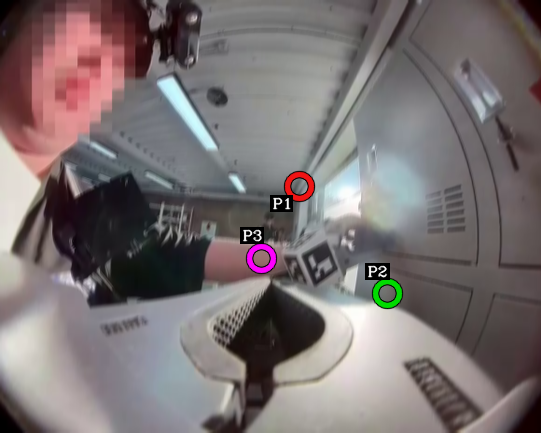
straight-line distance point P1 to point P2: 3.3 m
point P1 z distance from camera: 3.4 m
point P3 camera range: 0.3 m
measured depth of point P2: 0.2 m
